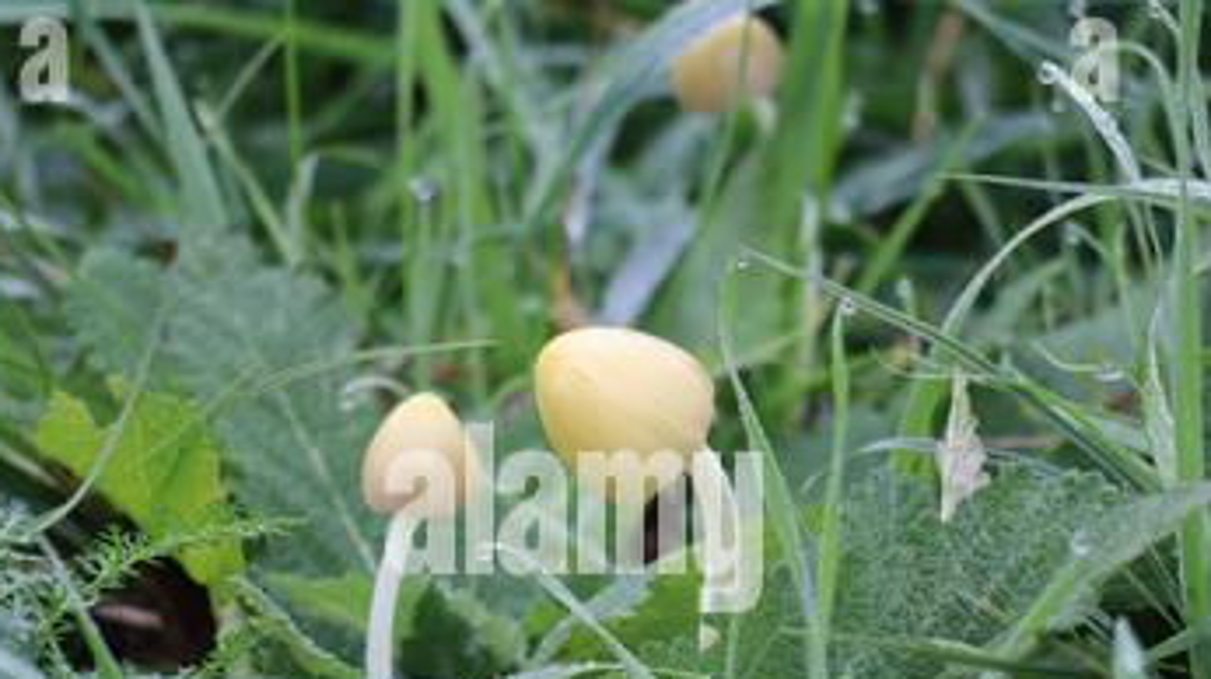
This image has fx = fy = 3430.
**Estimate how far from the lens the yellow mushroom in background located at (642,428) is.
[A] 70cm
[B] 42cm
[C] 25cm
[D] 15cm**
B

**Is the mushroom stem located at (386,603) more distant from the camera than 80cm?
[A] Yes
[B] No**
B

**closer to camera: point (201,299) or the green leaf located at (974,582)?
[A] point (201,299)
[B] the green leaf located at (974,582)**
B

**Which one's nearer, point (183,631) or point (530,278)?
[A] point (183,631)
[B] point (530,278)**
A

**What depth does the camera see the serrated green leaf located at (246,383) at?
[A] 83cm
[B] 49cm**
B

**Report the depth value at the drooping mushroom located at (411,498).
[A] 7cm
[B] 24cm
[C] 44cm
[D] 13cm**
C

